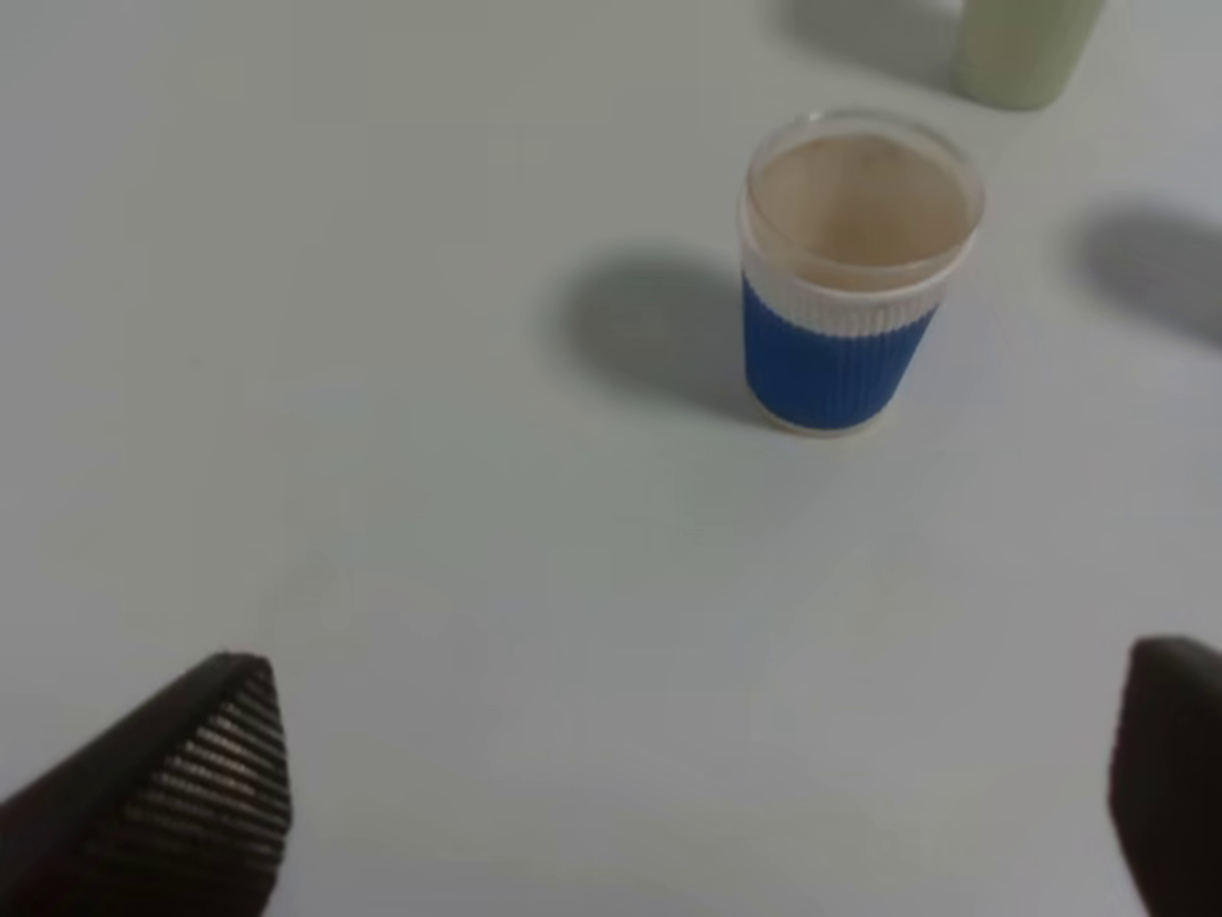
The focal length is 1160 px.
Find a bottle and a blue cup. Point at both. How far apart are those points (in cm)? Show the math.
Bottle: pixel (1020, 46), depth ≈ 30.5 cm
Blue cup: pixel (833, 325), depth ≈ 22.8 cm
Offset across the image ≈ 10.2 cm
Depth offset = 30.5 − 22.8 = 7.7 cm
Distance = √(offset across the image² + depth offset²) = √(10.2² + 7.7²) = 12.8 cm
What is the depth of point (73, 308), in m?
0.29
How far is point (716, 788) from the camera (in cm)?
22.3
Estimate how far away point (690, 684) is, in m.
0.23
